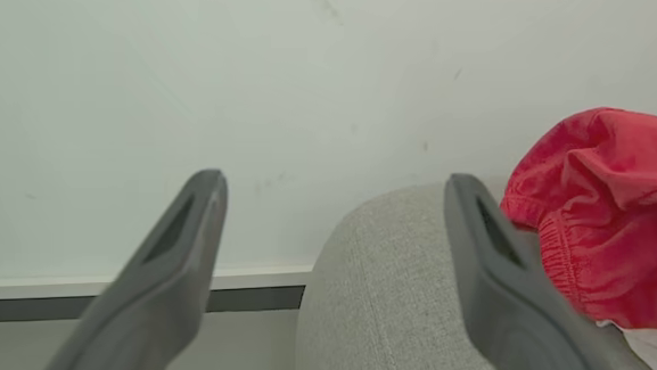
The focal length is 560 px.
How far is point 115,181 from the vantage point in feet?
2.253

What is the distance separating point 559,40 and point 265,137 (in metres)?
0.369

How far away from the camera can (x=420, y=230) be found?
1.300 feet

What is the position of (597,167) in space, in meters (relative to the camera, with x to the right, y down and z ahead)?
(0.131, -0.008, 0.270)

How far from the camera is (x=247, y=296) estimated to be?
790mm

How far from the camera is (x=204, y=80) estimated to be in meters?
0.632

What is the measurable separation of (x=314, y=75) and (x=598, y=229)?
420 millimetres

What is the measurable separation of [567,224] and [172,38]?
1.539 feet

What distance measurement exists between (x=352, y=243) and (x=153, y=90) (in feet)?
1.109

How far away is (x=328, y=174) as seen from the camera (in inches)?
27.92

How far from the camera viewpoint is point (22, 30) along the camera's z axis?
587 mm

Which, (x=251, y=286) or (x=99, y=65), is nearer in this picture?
(x=99, y=65)

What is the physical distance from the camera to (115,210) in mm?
707

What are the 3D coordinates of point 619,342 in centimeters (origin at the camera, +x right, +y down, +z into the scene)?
(14.9, 8.0, 28.4)

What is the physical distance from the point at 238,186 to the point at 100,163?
16.5 centimetres

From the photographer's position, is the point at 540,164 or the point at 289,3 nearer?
the point at 540,164

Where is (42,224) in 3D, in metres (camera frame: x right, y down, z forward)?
(-0.359, 0.049, 0.709)

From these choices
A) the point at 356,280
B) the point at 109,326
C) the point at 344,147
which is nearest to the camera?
the point at 109,326

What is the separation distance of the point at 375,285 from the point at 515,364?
0.295 meters

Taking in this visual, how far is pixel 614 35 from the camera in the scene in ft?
2.121

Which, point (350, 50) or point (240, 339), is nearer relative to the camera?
point (350, 50)

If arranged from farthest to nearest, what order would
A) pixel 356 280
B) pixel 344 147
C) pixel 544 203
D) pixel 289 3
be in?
pixel 344 147 > pixel 289 3 > pixel 356 280 > pixel 544 203

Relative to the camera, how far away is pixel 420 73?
0.650 meters
